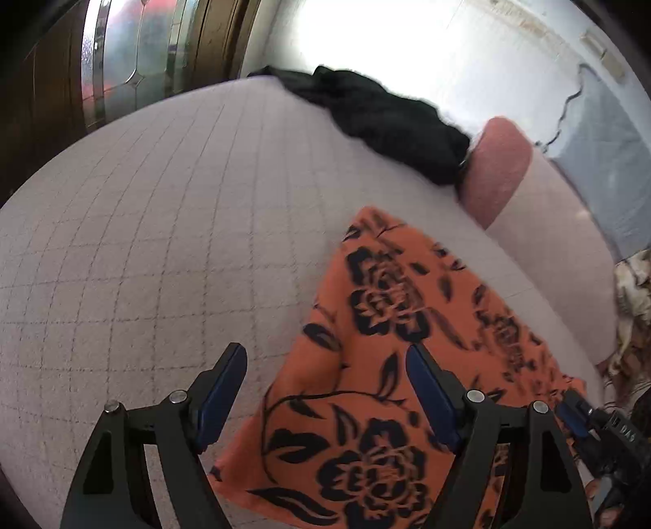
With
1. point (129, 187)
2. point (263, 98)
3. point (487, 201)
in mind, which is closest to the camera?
point (129, 187)

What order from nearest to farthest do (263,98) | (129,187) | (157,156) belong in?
(129,187)
(157,156)
(263,98)

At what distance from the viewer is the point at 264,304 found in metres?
0.131

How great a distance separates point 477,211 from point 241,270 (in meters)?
0.470

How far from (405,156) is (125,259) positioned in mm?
384

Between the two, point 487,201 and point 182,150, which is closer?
point 182,150

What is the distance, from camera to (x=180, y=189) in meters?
0.151

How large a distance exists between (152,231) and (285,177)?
0.395 ft

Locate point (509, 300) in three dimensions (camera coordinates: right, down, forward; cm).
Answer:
(23.4, 2.6, 25.2)

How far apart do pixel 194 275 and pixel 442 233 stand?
0.251 metres

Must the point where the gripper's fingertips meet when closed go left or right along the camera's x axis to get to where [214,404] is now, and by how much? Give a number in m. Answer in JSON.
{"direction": "left", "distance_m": 0.035}

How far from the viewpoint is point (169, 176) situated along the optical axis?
154 millimetres

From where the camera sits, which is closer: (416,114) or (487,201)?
(416,114)

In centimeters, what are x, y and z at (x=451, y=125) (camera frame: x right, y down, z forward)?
(22.7, -27.4, 34.1)

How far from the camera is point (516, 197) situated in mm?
361

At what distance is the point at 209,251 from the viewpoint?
13.5 cm

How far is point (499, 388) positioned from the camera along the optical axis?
0.536 ft

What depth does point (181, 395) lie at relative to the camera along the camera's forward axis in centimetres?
6.5

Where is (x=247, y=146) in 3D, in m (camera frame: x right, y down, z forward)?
(-0.074, -0.130, 0.211)

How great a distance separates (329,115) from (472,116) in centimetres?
49.7

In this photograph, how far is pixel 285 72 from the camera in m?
0.388

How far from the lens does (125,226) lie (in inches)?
4.65

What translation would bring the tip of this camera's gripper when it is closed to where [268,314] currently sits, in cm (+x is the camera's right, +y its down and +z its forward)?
(-2.9, -1.6, -0.2)

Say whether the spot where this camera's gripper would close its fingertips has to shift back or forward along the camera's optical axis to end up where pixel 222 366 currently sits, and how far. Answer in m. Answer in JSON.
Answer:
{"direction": "back", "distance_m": 0.048}

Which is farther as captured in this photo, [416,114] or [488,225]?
[488,225]

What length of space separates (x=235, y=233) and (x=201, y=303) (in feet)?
0.173

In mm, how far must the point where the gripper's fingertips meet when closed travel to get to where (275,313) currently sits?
30
